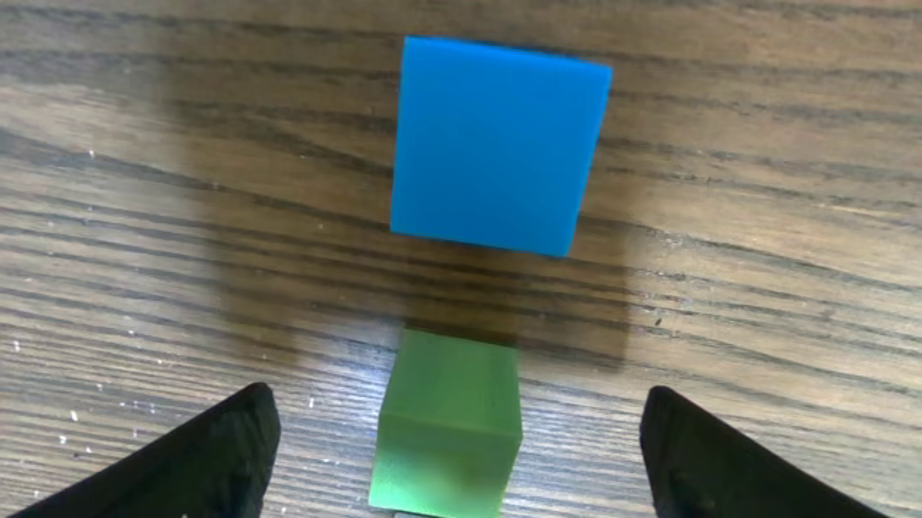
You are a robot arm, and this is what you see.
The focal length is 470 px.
Q: If this image loads line by line from the top down, which of the smaller green cube at pixel (448,441) or the blue cube at pixel (502,144) appears on screen first?
A: the blue cube
Q: If the robot collected items in top-down order as shown in the photo, which of the blue cube at pixel (502,144) or the smaller green cube at pixel (448,441) would be collected earlier?
A: the blue cube
